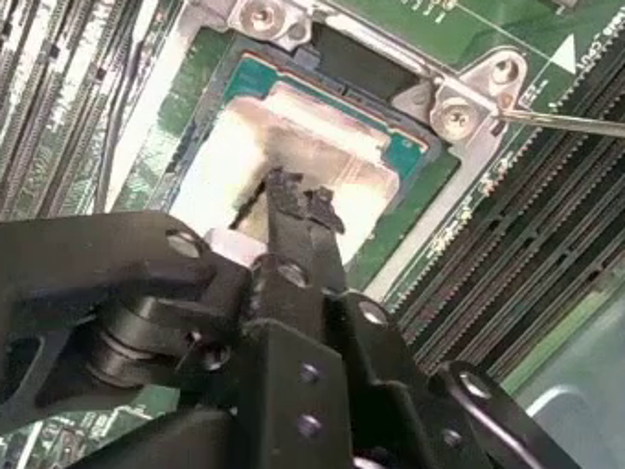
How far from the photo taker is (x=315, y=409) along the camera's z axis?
3.35 inches

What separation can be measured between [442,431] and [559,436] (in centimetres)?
11.2

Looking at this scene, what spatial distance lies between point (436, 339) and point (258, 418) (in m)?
0.124

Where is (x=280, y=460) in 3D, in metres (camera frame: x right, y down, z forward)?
(-0.003, 0.023, 0.073)

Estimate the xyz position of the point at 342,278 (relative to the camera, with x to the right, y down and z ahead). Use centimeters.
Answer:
(0.6, 0.9, 14.1)

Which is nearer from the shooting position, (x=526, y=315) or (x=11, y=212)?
(x=11, y=212)

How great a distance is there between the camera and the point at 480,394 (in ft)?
0.392

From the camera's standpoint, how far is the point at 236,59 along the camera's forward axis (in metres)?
0.150

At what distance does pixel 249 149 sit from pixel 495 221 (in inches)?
2.37

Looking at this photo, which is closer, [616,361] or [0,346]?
[0,346]

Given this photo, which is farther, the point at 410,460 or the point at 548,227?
the point at 548,227

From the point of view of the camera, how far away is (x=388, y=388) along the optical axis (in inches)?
4.01

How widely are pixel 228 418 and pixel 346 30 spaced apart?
0.090 m

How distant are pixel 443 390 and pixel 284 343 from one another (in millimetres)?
37

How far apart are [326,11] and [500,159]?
54 millimetres

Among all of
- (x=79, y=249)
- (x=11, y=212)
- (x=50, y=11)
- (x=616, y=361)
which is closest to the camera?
(x=79, y=249)

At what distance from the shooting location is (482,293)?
0.189 m

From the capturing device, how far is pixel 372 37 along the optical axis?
0.150 m

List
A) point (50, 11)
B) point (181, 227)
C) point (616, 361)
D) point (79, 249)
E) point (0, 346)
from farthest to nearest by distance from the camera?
point (616, 361) → point (50, 11) → point (181, 227) → point (79, 249) → point (0, 346)

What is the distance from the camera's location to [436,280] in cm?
18.4

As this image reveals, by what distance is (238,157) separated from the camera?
0.518 feet

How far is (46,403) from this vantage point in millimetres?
96

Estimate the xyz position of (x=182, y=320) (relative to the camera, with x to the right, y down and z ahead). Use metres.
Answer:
(-0.019, 0.013, 0.106)
